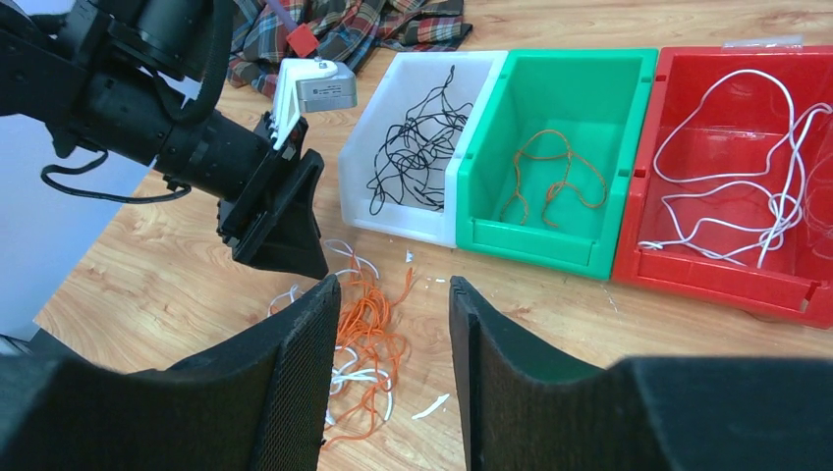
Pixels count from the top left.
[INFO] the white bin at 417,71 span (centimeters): 18.4
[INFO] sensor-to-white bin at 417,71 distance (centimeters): 43.1
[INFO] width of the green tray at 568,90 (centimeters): 11.9
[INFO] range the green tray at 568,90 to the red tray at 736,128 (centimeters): 13.8
